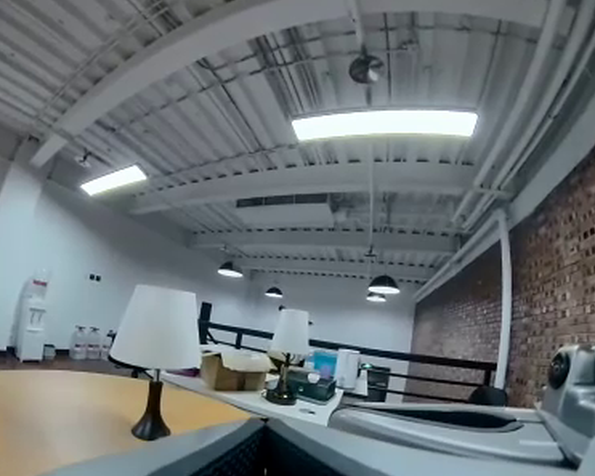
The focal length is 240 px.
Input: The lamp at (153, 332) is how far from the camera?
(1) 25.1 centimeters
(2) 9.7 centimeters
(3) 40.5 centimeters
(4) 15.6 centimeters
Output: (3)
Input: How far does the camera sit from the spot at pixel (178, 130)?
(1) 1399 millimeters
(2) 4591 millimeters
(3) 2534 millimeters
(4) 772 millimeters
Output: (3)
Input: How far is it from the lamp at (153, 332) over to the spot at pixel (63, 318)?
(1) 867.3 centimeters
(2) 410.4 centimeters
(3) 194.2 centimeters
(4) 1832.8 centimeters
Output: (2)
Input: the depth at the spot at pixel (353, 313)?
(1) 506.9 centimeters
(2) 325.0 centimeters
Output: (1)
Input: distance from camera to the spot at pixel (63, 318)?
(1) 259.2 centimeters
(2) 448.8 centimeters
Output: (1)
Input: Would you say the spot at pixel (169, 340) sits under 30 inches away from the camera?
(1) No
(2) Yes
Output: (2)
